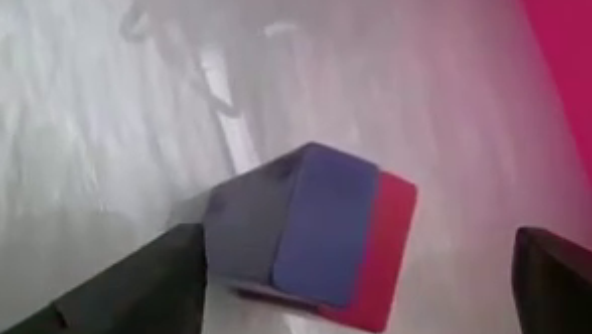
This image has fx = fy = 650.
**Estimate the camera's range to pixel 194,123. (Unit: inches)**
Estimated at 7.1 in.

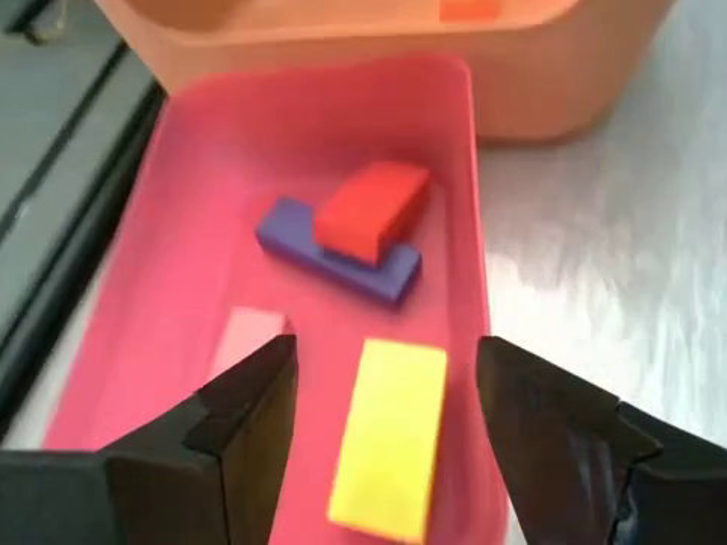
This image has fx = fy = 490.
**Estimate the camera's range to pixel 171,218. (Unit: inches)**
Estimated at 7.6 in.

